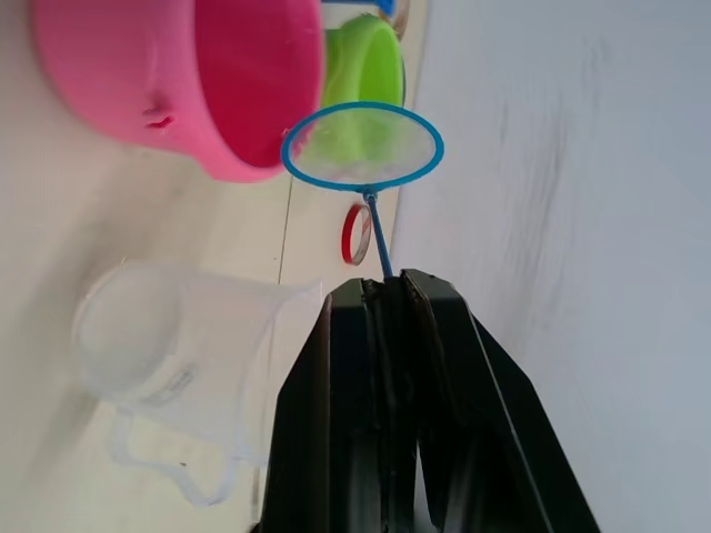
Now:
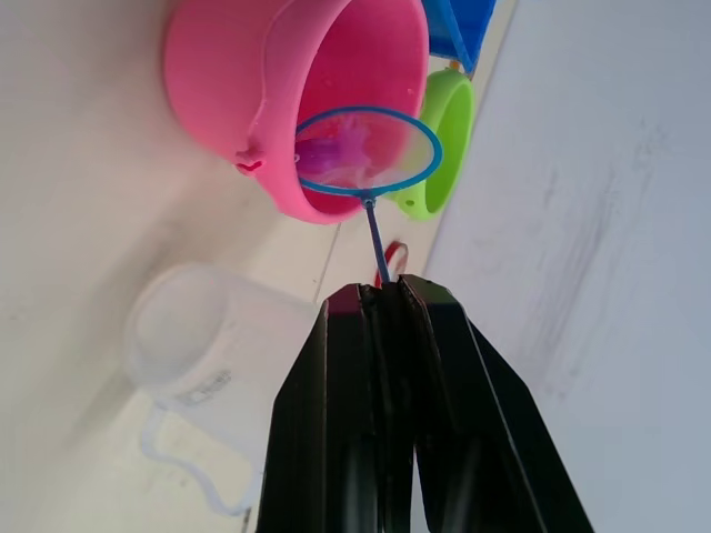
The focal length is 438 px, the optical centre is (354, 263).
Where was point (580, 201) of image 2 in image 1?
[535, 133]
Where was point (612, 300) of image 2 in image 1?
[580, 226]
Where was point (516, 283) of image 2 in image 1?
[485, 226]
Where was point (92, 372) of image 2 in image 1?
[44, 393]
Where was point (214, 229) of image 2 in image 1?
[148, 223]
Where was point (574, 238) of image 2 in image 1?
[535, 170]
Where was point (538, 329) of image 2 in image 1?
[513, 266]
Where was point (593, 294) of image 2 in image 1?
[561, 223]
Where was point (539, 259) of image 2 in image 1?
[504, 197]
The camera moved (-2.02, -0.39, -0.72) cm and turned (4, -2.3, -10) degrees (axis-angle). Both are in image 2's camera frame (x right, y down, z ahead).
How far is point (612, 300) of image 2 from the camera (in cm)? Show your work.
Match in image 1: (580, 226)
Lens distortion: small
With the camera's turn undone = (580, 226) rotated by (-4, 2.3, 10) degrees = (603, 298)
Parallax in x = 603 − 612 = -9 px, too small to triangulate
Depth by eye ≈ 69.5 cm
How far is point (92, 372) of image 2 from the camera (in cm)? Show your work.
Match in image 1: (44, 393)
Lens distortion: small
With the camera's turn undone = (44, 393) rotated by (-4, 2.3, 10) degrees = (44, 368)
Parallax in x = 44 − 92 = -48 px
Pixels from centre = 44 − 354 = -310 px
Depth = (focal length × move right − pixels from centre × move ahead) ÷ parallax = (438 × (-2.02) − (-310) × (-0.72)) ÷ (-48) = (-884.76 − 223.2) ÷ (-48) = -1107.96 ÷ (-48) = 23.1 cm
